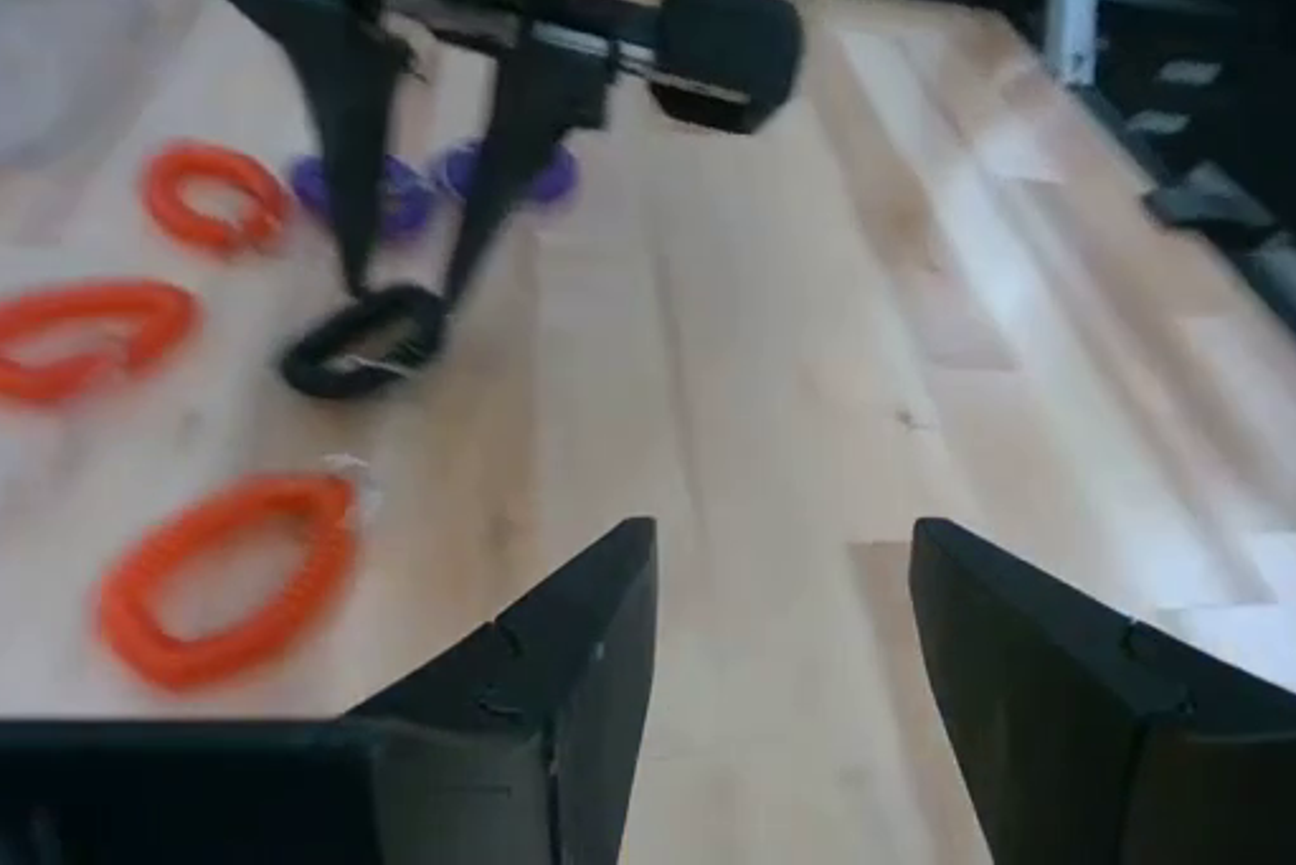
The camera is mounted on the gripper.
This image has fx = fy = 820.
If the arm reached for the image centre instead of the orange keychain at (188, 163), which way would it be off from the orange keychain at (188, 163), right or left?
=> Right
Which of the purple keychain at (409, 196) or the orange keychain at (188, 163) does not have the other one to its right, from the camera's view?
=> The purple keychain
